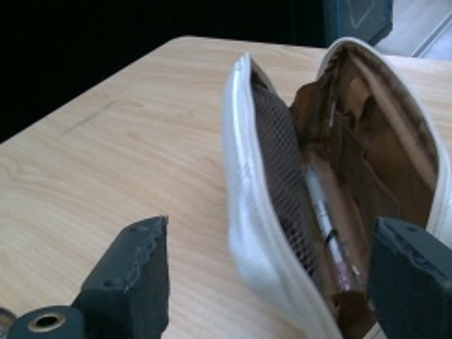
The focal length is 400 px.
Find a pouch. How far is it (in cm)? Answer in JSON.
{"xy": [352, 134], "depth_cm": 26.2}
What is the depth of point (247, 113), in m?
0.205
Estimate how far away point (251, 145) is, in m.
0.183
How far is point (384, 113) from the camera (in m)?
0.215
